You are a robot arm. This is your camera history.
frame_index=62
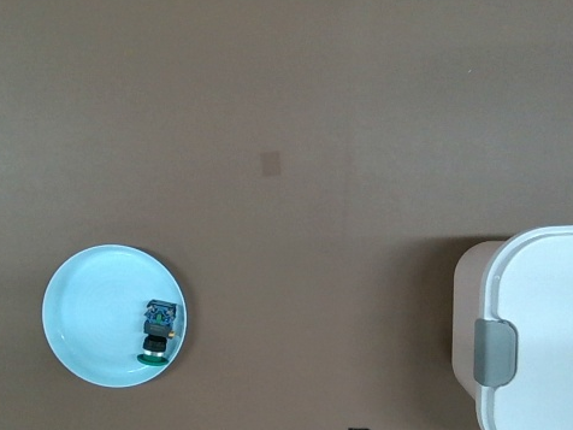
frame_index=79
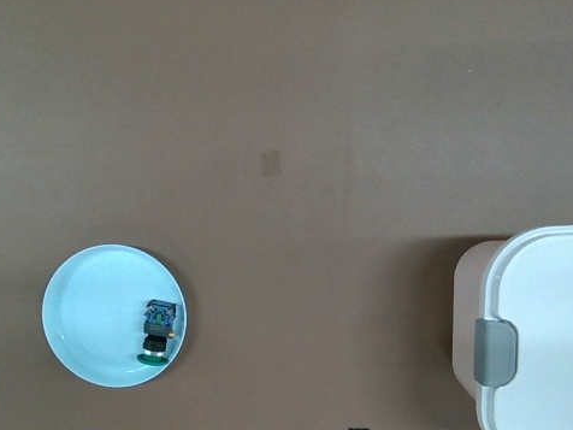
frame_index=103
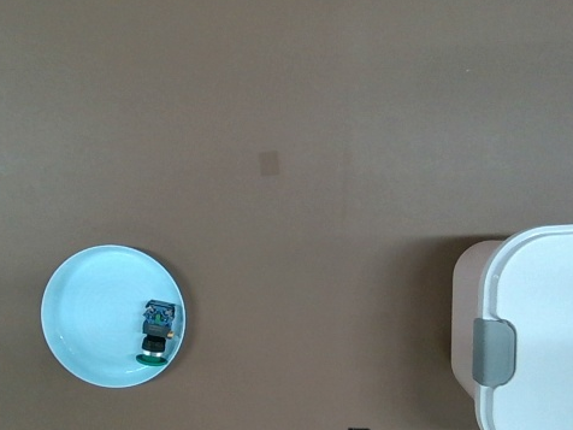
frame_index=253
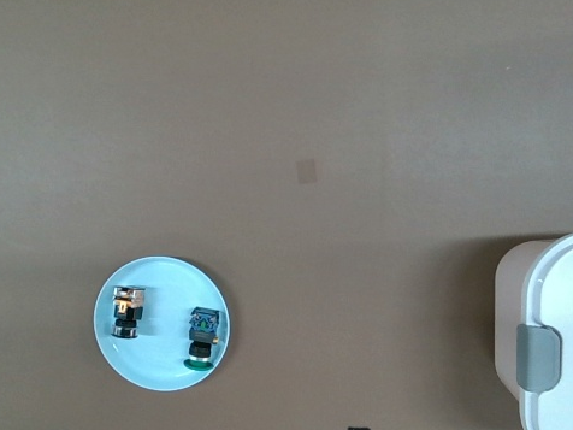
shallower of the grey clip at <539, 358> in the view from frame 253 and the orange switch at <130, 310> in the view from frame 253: the grey clip
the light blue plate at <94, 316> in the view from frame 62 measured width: 18.3 centimetres
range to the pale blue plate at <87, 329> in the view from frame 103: 60.8 centimetres
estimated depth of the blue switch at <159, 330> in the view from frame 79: 57.6 centimetres
